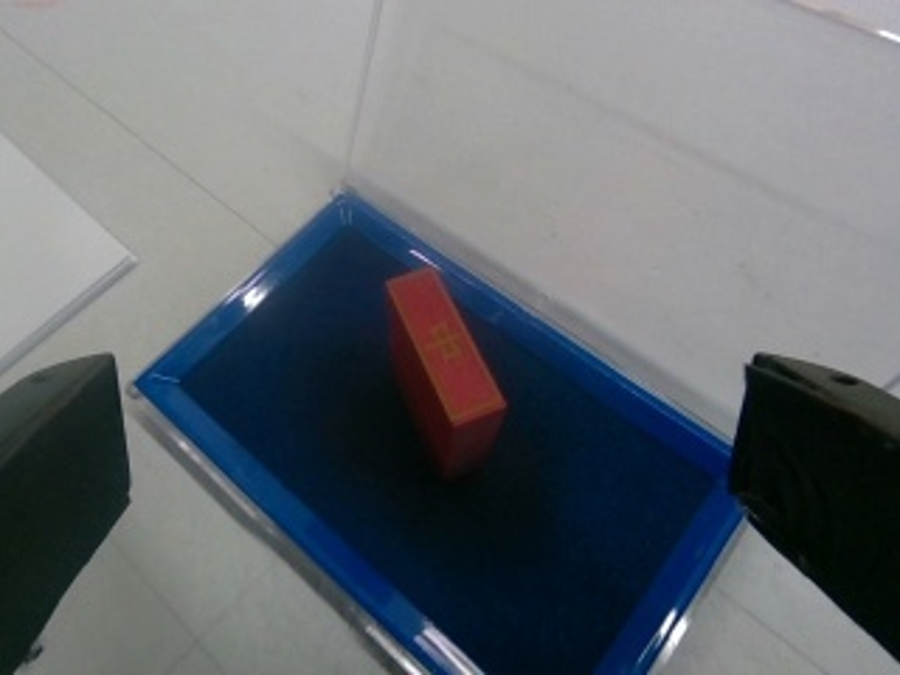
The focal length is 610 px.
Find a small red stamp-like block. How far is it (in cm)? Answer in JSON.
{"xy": [442, 375], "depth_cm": 10.9}
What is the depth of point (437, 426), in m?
0.12
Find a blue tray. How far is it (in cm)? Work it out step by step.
Location: (538, 561)
Opposite edges: (214, 311), (676, 622)
Span in the image = sqrt((676 - 214)**2 + (622 - 311)**2) = 557 px
Real span ~ 13.0 cm
Distance from the camera = focal length * real span / span in the image = 610 * 13.0 / 557 = 14.2 cm
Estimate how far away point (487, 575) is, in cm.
13.2
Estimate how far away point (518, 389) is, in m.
0.15
